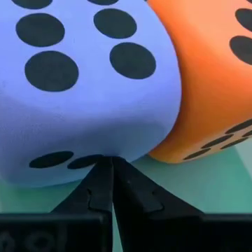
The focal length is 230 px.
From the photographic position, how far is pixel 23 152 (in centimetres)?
7.6

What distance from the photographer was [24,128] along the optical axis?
2.71 inches

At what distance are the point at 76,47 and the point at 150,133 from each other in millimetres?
45

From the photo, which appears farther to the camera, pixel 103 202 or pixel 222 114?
pixel 222 114

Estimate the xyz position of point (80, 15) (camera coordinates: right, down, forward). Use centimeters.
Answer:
(-1.8, -4.3, 8.6)

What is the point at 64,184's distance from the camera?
13.0cm

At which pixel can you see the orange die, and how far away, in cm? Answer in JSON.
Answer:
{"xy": [241, 78], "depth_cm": 8.9}

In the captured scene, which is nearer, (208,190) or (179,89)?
(179,89)

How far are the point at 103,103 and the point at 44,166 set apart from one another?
0.133ft

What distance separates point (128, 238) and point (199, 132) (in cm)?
5.7

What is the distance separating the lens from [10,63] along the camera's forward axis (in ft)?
0.23

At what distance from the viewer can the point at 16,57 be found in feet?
0.23

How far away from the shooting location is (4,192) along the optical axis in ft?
0.39

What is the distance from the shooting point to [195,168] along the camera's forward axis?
16.2 cm

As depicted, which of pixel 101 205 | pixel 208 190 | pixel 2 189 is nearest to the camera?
pixel 101 205

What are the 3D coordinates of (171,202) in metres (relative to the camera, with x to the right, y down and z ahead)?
(0.012, 0.021, 0.065)

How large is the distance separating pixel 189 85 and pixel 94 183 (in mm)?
56

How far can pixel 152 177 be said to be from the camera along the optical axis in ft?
0.49
